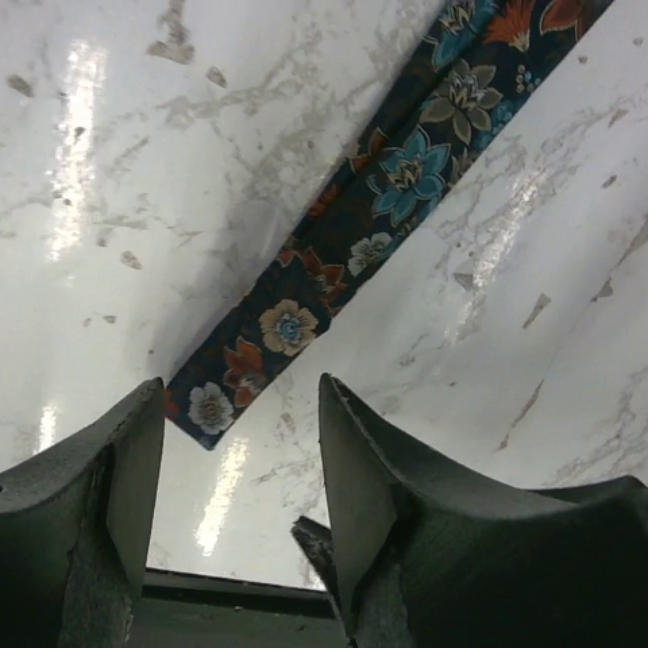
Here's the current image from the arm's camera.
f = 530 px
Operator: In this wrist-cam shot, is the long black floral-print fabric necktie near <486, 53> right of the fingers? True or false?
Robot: true
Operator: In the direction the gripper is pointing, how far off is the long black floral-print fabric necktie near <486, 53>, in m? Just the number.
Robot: 0.136
